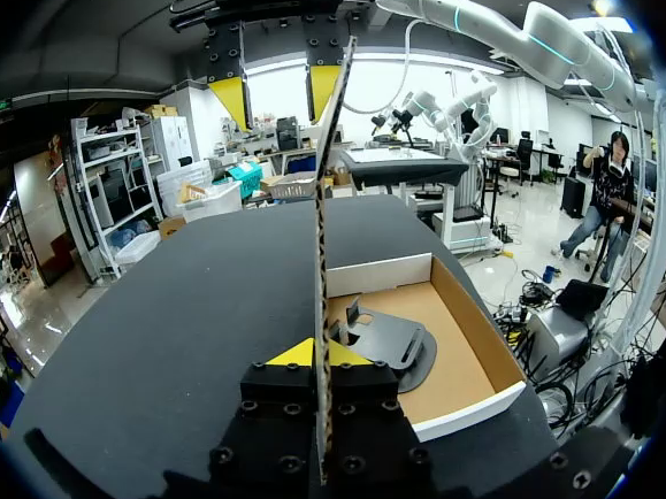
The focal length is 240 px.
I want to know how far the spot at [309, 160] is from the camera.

420.3 centimeters

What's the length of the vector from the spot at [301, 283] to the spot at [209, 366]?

16.1 centimeters

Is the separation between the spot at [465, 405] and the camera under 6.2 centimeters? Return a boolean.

false

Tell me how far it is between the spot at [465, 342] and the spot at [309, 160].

439.9 centimeters

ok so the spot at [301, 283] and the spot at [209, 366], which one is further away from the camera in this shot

the spot at [301, 283]

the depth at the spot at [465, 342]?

18.4 centimeters

